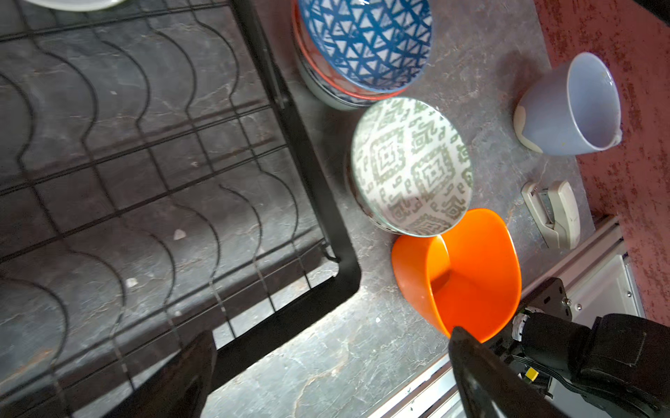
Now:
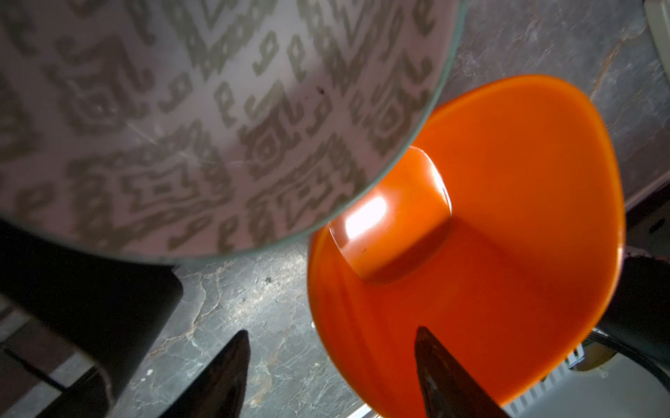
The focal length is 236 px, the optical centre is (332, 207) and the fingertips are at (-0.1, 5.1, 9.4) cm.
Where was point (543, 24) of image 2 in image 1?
[484, 191]
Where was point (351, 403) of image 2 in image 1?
[391, 389]
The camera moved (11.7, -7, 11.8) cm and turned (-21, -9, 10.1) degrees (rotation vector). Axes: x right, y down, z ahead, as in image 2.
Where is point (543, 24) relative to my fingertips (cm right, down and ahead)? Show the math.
Match in image 1: (484, 191)
Lens distortion: small, but non-square pixels can throw off triangulation
Depth by eye ≈ 14.1 cm
Right of the camera ≈ 12.7 cm
Down from the camera ≈ -10.3 cm
From the fingertips = (right, down, depth) - fingertips = (12.7, -10.3, 14.1) - (-0.1, 5.1, 9.4) = (12.8, -15.4, 4.7) cm
Would closing now pinch that exact spot? no
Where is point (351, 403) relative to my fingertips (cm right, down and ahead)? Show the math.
Match in image 1: (391, 389)
Lens distortion: small
Without the rotation = (391, 389) rotated by (21, 9, -10.1) degrees = (439, 270)
Parallax in y = 270 - 403 = -133 px
Pixels from centre = 270 - 207 = 63 px
Depth = (focal length * move down - pixels from centre * move ahead) / parallax = (236 * (-7) - 63 * 11.8) / (-133) = (-1652 - 743.4) / (-133) = -2395.4 / (-133) = 18.0 cm
Right of the camera ≈ 1.5 cm
Down from the camera ≈ 14.1 cm
From the fingertips = (right, down, depth) - fingertips = (1.5, 14.1, 18.0) - (-0.1, 5.1, 9.4) = (1.6, 9.0, 8.6) cm
Would closing now pinch that exact spot? no
